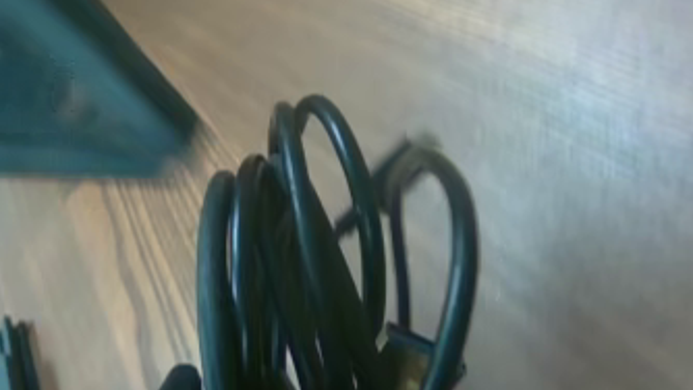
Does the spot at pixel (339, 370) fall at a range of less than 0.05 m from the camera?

no

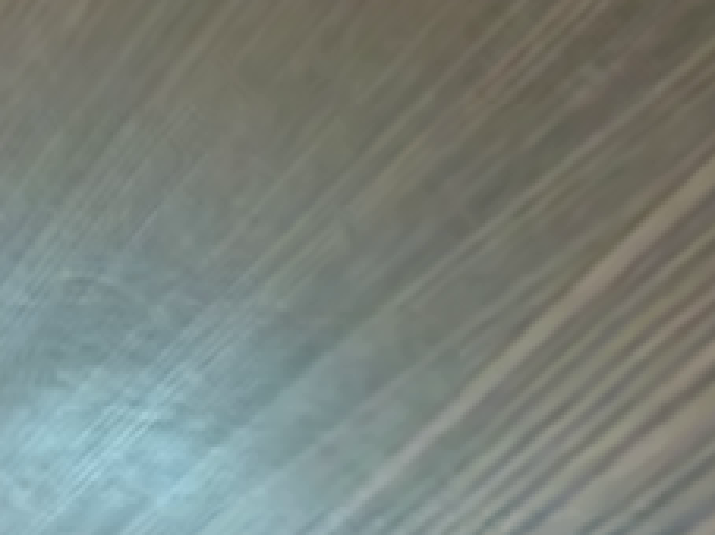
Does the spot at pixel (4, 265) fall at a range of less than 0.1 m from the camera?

no

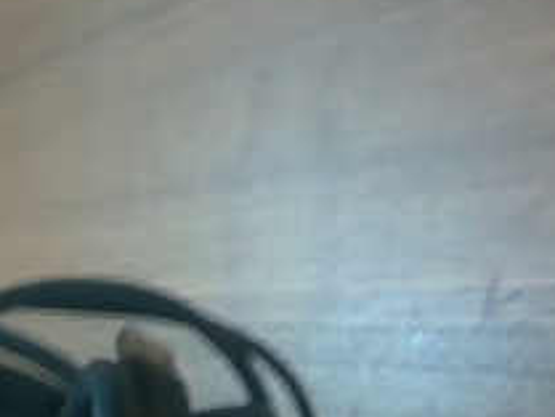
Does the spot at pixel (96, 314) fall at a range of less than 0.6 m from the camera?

yes

